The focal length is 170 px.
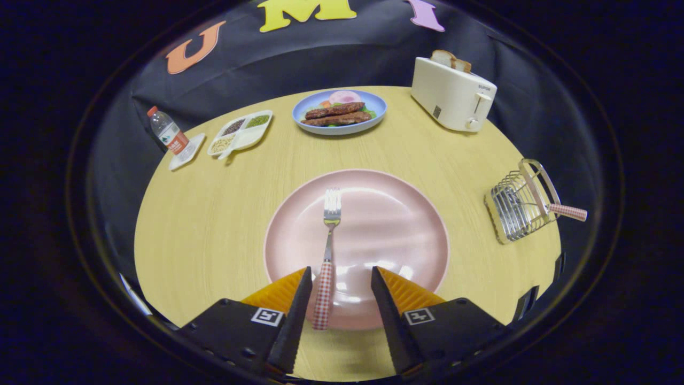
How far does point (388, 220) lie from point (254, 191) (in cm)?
21.0

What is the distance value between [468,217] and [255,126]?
0.471 metres

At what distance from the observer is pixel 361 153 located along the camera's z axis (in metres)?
0.286

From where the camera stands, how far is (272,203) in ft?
0.773

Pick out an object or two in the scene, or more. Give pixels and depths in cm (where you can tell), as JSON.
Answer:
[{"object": "white coaster", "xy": [188, 152]}, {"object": "cream toaster", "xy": [451, 96], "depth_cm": 23.4}, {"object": "small water bottle", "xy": [168, 133]}, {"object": "checked handle", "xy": [569, 212]}, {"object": "fork", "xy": [328, 251], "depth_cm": 18.4}, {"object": "wire cutlery holder", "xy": [515, 203]}]

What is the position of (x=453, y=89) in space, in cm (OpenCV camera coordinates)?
(20.7, -23.8, 21.7)

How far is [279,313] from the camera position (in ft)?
0.207

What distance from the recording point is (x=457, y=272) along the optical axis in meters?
0.163

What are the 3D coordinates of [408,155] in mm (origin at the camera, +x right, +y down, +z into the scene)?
(108, -83, 280)

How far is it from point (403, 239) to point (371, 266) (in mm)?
52

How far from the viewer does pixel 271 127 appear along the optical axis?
353 mm

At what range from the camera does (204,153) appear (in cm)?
33.3

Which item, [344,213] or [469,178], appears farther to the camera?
[469,178]

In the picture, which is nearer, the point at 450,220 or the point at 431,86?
the point at 450,220

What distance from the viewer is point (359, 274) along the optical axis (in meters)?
0.173

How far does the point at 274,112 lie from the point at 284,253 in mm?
428

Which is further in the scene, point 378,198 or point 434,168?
point 434,168

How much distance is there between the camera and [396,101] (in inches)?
15.77
